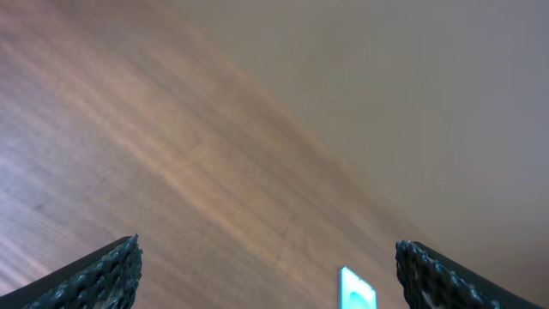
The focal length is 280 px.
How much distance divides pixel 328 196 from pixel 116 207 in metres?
0.35

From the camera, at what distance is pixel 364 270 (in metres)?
0.43

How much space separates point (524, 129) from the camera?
545mm

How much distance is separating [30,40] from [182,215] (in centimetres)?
24.1

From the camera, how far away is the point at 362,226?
1.704 feet

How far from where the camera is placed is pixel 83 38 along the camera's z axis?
13.35 inches

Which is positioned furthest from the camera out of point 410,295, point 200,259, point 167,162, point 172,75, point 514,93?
point 514,93

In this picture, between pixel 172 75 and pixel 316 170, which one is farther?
pixel 316 170

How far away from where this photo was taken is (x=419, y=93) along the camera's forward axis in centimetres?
55.0

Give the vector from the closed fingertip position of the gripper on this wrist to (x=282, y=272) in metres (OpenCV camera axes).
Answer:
(0.009, 0.101, 0.223)

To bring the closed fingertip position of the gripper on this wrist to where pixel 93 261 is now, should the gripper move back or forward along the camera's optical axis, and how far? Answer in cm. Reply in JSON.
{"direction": "back", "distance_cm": 2.3}

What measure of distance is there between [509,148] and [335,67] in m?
0.40

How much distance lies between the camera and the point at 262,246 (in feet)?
1.06

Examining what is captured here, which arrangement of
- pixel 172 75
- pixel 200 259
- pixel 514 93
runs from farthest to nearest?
1. pixel 514 93
2. pixel 172 75
3. pixel 200 259

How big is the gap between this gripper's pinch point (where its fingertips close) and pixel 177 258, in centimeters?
18.4

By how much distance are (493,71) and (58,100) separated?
26.13 inches

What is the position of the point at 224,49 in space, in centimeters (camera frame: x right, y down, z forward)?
(-10.9, -22.5, 59.0)

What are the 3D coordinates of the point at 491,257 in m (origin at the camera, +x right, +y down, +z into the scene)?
(0.549, 0.258, 0.697)

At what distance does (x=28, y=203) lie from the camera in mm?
198

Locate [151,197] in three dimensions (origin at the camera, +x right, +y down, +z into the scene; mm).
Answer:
(-119, 41, 267)

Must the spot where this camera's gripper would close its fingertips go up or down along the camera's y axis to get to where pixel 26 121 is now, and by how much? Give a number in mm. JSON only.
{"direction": "up", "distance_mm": 62}

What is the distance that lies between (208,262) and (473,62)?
561 millimetres

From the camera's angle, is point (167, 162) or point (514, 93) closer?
point (167, 162)

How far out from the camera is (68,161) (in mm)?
235

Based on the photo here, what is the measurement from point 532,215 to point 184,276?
76.6 cm

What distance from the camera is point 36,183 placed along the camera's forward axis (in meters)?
0.21

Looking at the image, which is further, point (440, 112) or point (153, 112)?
point (440, 112)
